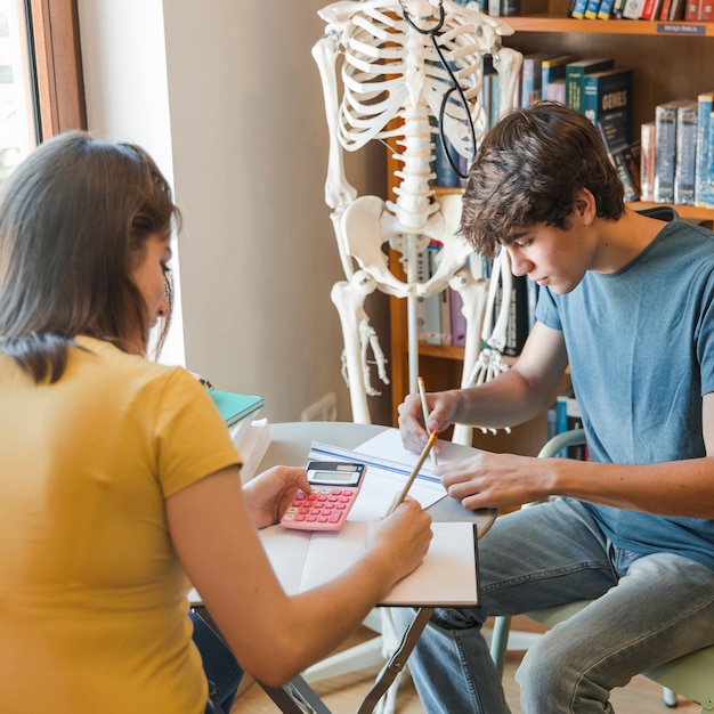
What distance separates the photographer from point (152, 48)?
2.00 meters

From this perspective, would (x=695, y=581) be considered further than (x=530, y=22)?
No

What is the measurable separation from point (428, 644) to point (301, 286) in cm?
114

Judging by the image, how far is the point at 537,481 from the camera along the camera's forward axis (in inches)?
57.4

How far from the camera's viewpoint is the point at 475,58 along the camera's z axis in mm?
2047

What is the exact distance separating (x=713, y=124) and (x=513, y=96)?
42cm

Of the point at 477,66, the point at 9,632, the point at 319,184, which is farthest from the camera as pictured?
the point at 319,184

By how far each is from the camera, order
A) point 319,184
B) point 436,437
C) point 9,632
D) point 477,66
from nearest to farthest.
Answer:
point 9,632
point 436,437
point 477,66
point 319,184

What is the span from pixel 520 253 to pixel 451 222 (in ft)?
1.92

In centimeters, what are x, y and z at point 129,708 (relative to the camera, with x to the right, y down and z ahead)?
(-22, 34, 100)

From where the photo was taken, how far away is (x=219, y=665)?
4.81 feet

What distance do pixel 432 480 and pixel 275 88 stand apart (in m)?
1.15

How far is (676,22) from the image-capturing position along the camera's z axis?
6.84 ft

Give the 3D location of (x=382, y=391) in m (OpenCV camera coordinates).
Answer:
(0.07, 0.09, 2.84)

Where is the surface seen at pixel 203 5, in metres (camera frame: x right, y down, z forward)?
(-0.30, -0.70, 2.08)

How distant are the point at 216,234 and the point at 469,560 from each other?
3.74ft

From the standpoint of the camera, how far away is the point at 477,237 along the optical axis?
5.30 feet

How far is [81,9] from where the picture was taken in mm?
2064

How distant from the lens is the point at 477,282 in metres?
2.15

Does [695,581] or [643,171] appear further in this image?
[643,171]

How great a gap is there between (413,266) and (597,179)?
0.67m

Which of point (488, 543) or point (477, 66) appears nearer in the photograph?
point (488, 543)

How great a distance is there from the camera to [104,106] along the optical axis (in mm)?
2100
